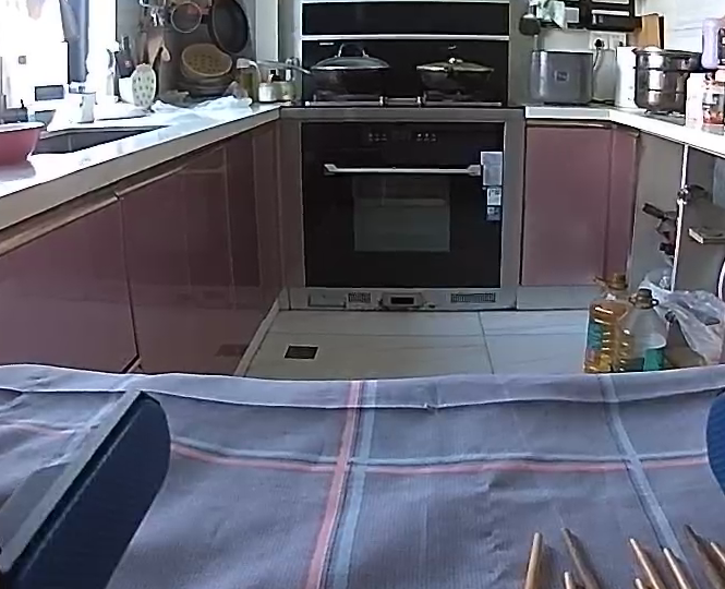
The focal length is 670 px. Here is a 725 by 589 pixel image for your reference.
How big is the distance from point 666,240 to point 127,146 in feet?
5.022

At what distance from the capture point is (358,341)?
2.335 metres

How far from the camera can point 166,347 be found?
4.466ft

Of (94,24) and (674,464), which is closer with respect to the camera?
(674,464)

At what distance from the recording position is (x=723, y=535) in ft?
0.945

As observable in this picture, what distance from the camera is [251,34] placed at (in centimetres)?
277.5

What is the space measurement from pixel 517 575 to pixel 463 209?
2238 mm

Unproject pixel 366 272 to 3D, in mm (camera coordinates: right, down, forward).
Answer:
(17, -85, 2563)

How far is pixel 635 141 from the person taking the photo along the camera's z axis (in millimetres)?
2141

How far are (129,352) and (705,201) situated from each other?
148.5 centimetres

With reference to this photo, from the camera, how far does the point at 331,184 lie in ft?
8.045

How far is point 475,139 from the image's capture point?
93.20 inches

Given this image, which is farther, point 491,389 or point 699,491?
point 491,389

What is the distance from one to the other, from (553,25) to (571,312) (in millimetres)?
1238

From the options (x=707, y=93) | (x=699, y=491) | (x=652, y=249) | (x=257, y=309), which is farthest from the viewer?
(x=257, y=309)

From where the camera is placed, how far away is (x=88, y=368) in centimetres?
99.1

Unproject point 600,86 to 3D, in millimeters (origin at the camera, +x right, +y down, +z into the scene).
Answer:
(984, -853, 2568)
